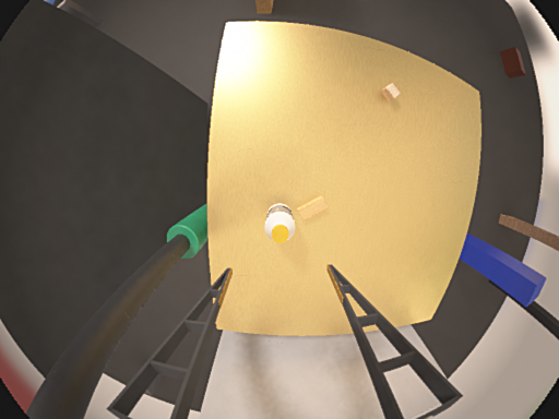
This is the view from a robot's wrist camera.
For this image, determine the depth of the block at pixel column 312, row 207. Answer: roughly 43.0 cm
What's the depth of the bottle at pixel column 280, row 223 in this frame? Answer: roughly 35.2 cm
depth from camera for the spot at pixel column 357, row 238 Answer: roughly 46.9 cm
The spot at pixel column 343, row 35 — depth? Answer: roughly 34.5 cm
distance from camera to the spot at pixel column 324, row 283? Answer: roughly 49.9 cm
Compared with the spot at pixel column 273, row 81, is the spot at pixel column 185, row 340 closer to the camera? (yes/no) Answer: no
